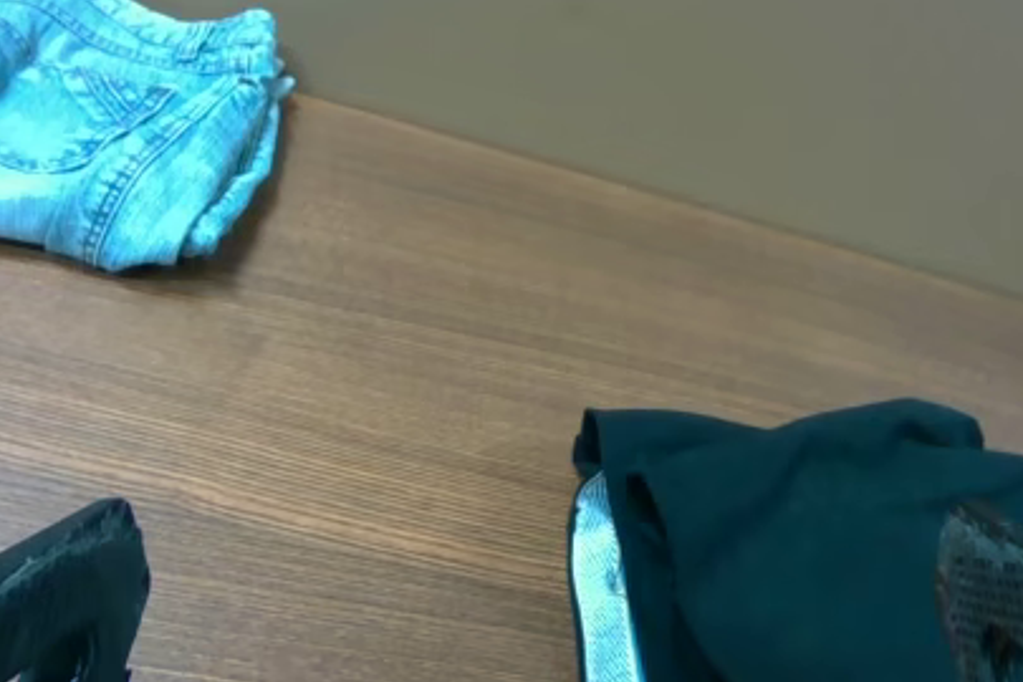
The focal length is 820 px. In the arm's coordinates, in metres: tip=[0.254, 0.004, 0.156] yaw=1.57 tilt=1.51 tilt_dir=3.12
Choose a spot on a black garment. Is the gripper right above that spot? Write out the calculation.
Black garment: at (824, 529)
Where the gripper would land: below the image
Offset right in the image ≈ 0.166 m
Offset up in the image ≈ 0.172 m
Image right, in the arm's axes = (cos(yaw), sin(yaw)) = (cos(1.57), sin(1.57)) = (0.001, 1.000)
Image up, in the arm's axes = (-sin(yaw), cos(yaw)) = (-1.000, 0.001)
Move = offset right × image right + offset up × image up = 0.166 × (0.001, 1.000) + 0.172 × (-1.000, 0.001) = (-0.172, 0.166) m
New position = tip + move = (0.254, 0.004) + (-0.172, 0.166) = (0.082, 0.170) m
Length of the move = √((-0.172)² + 0.166²) = 0.239 m
Lined up (within 0.02 m)? 0.239 ≥ 0.02, so no
